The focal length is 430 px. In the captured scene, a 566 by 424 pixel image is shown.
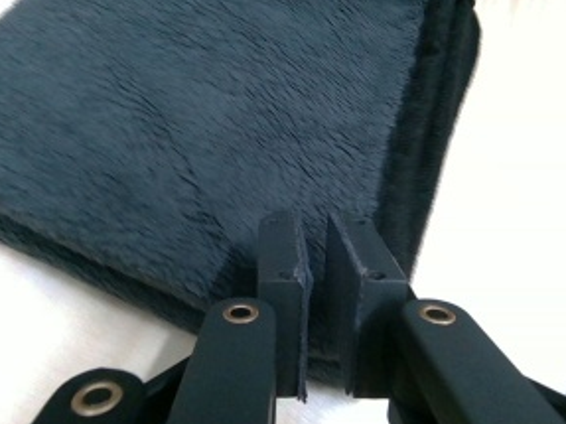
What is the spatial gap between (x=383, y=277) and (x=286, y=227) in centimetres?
2.7

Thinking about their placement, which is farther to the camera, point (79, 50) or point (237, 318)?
point (79, 50)

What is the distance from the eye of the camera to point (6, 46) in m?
0.123

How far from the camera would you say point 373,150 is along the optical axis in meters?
0.146

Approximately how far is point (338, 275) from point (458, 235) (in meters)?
0.078

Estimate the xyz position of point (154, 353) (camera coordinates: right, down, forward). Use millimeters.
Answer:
(-35, 39, 115)

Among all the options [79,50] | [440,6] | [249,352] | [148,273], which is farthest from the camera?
[440,6]

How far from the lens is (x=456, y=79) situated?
17.3 cm

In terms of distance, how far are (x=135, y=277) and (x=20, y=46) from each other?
7.8 cm

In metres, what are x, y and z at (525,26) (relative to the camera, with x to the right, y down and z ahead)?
(0.118, -0.090, 0.211)

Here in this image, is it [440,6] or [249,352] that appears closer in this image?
[249,352]

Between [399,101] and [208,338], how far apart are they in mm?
124

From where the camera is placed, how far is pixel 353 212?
136 mm

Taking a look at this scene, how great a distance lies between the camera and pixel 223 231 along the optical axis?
0.395 ft

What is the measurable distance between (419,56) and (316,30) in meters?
0.043

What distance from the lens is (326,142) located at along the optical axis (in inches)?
5.60

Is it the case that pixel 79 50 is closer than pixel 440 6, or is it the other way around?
pixel 79 50

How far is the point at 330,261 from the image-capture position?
0.319 feet

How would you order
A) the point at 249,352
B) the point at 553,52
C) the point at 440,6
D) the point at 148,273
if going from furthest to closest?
1. the point at 553,52
2. the point at 440,6
3. the point at 148,273
4. the point at 249,352

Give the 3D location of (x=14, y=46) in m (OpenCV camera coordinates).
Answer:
(-0.079, -0.049, 0.124)

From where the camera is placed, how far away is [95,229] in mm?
111

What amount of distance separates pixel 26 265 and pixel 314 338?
0.083 meters

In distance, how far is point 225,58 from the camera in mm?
147
